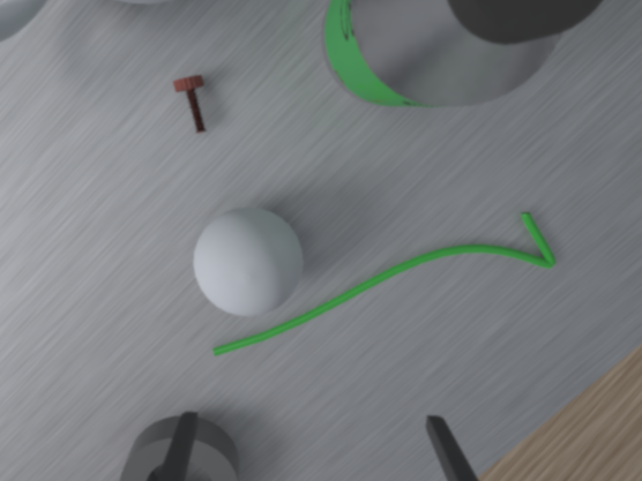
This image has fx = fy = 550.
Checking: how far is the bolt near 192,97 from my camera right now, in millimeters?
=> About 223 mm.
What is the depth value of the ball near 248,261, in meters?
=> It's roughly 0.204 m from the lens.
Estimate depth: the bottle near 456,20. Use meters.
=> Its depth is about 0.123 m.
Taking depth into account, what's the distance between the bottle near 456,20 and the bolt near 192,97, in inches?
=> I'd say 5.1 in.
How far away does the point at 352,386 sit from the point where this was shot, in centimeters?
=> 27.0 cm from the camera.
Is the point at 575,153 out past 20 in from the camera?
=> no
